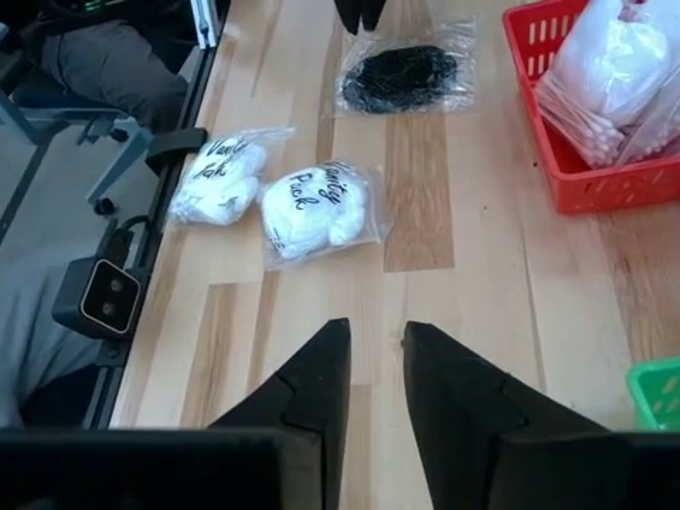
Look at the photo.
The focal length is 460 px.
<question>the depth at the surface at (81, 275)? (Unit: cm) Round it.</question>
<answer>30 centimeters</answer>
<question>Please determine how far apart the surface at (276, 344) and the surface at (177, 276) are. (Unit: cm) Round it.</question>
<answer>11 centimeters</answer>
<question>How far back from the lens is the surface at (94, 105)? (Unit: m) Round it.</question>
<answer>1.31 meters</answer>
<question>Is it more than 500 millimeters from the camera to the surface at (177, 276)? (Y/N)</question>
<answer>N</answer>
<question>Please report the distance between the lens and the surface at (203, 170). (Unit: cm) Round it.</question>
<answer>36 centimeters</answer>
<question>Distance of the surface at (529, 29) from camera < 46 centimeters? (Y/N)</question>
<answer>Y</answer>
